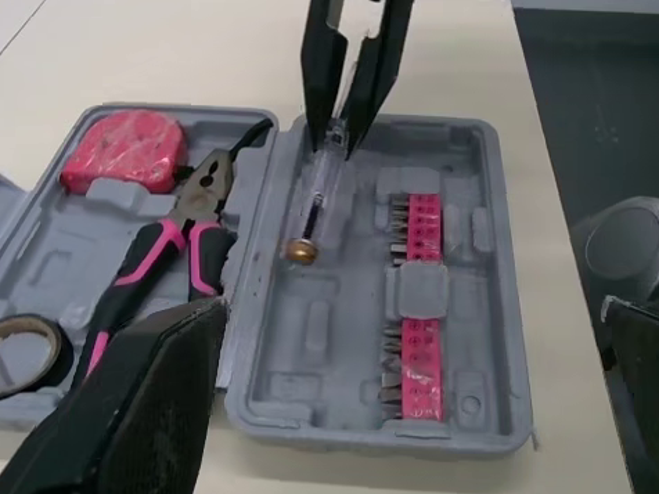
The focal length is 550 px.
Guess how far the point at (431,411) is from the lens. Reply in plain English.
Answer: The z-distance from the camera to the point at (431,411) is 20.5 centimetres.
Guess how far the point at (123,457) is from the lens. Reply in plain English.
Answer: The z-distance from the camera to the point at (123,457) is 6.1 centimetres.
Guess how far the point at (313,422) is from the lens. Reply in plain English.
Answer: The z-distance from the camera to the point at (313,422) is 20.7 centimetres.
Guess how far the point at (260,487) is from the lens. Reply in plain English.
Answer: The z-distance from the camera to the point at (260,487) is 20.9 centimetres.
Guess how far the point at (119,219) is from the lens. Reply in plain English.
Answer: The z-distance from the camera to the point at (119,219) is 29.1 centimetres.
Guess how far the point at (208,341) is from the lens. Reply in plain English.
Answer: The z-distance from the camera to the point at (208,341) is 9.2 centimetres.
